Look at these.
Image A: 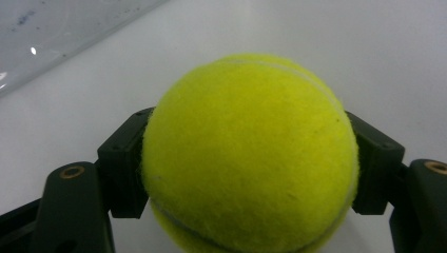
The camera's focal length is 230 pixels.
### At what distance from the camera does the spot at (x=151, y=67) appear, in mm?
121

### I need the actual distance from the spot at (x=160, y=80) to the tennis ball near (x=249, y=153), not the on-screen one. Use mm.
78

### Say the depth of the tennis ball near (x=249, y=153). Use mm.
60

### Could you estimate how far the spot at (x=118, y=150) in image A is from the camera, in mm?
69

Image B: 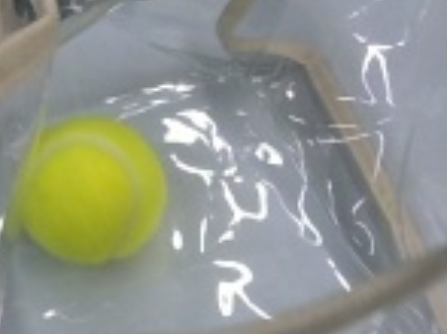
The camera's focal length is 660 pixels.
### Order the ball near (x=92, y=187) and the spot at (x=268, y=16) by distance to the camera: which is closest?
ball near (x=92, y=187)

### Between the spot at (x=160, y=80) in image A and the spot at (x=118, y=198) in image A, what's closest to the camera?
spot at (x=118, y=198) in image A

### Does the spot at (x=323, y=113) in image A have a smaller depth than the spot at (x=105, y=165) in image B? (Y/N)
Y.

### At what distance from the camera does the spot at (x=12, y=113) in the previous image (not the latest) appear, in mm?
121

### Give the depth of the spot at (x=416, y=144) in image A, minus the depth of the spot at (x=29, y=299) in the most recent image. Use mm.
-195

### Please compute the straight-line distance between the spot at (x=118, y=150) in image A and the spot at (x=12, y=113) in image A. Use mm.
96

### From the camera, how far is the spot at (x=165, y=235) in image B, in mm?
326

